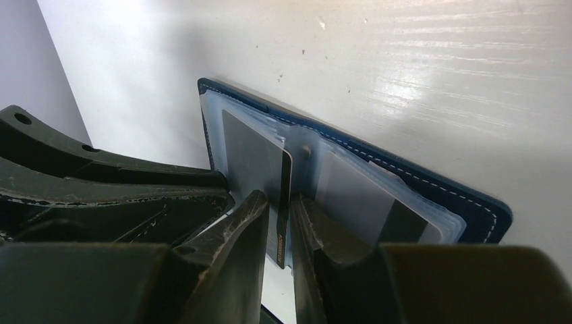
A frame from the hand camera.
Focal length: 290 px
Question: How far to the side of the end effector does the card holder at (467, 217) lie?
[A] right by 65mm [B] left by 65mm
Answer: A

